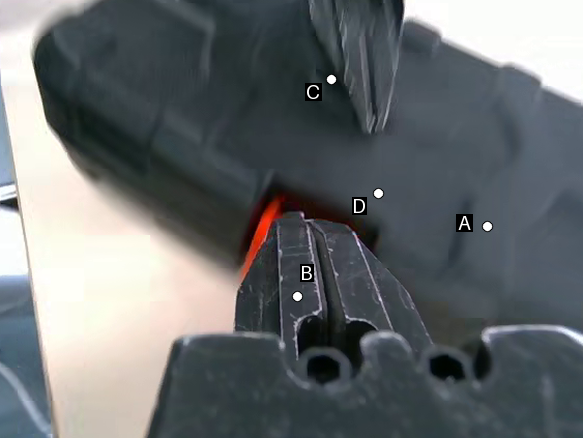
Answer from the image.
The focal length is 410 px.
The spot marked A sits 0.135 m from the camera.
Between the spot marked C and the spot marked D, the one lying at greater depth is the spot marked C.
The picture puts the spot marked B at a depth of 0.065 m.
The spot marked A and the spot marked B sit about 0.095 m from each other.
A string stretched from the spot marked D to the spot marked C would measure 0.049 m.
